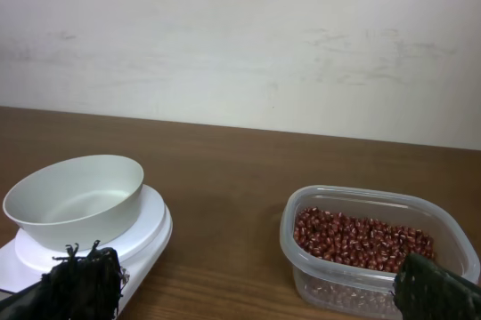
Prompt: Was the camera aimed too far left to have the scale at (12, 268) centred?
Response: no

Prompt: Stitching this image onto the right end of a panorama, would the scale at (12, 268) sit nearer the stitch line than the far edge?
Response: yes

